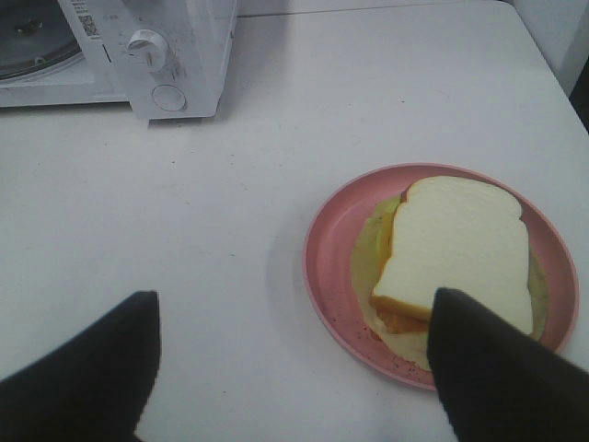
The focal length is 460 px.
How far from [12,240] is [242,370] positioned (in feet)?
0.898

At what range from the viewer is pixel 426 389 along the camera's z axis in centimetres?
32.2

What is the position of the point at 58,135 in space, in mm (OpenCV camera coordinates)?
(-280, -80, 551)

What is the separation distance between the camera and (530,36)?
61.3 centimetres

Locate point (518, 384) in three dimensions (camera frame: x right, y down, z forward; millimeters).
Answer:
(39, 31, 80)

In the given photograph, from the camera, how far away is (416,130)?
0.511 meters

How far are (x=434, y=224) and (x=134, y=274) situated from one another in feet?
0.876

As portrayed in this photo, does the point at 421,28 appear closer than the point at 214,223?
No

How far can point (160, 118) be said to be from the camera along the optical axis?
0.527 metres

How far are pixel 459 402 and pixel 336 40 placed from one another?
59.2 cm

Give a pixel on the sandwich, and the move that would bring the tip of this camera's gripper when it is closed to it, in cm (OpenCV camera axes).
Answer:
(456, 243), offset (12.3, 0.0, 23.2)

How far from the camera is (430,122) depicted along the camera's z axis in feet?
1.696

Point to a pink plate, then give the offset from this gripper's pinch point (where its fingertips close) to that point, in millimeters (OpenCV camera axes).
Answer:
(331, 250), offset (33, 10, 289)

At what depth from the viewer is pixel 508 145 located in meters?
0.486

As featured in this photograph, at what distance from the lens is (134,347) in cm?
10.1

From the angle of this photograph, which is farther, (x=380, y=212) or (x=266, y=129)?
(x=266, y=129)

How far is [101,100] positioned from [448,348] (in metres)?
0.522

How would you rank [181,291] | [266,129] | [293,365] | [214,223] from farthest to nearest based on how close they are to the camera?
1. [266,129]
2. [214,223]
3. [181,291]
4. [293,365]

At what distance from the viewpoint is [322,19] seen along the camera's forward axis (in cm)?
66.9
